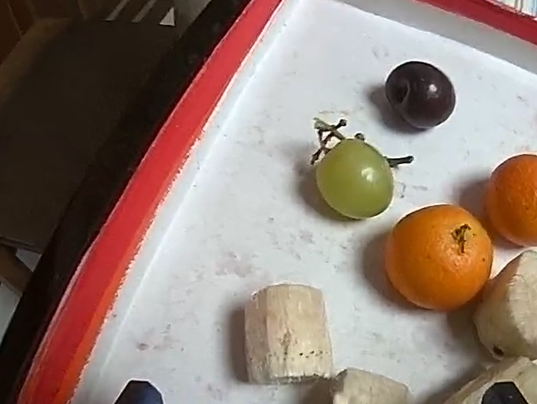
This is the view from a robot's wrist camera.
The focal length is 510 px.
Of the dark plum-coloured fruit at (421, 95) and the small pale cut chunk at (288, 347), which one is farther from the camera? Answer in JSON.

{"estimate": "dark plum-coloured fruit"}

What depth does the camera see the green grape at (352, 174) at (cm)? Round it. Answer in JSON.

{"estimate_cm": 17}

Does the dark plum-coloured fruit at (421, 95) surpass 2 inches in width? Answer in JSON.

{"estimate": false}

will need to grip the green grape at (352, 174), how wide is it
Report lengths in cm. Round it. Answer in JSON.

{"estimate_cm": 3}

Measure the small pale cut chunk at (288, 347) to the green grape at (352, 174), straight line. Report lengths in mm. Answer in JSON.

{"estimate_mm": 62}

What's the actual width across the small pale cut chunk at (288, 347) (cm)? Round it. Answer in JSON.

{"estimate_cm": 2}

